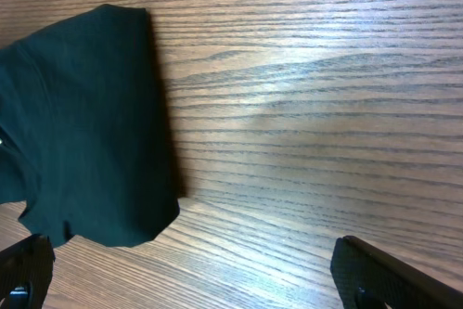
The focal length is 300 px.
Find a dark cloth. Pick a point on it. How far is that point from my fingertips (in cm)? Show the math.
Where the fingertips would meet: pixel (191, 251), depth: about 9.5 cm
Dark cloth: pixel (63, 89), depth: about 21.8 cm
Ahead = object depth - fingertip depth = 21.8 - 9.5 = 12.3 cm
Right of the fingertips: about -9.3 cm
Down from the fingertips: about -7.2 cm
Total distance = sqrt(ahead^2 + right^2 + down^2) = sqrt(12.3^2 + (-9.3)^2 + (-7.2)^2) = 17.0 cm
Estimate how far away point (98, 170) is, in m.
0.22
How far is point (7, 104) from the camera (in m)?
0.23
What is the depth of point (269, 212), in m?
0.23
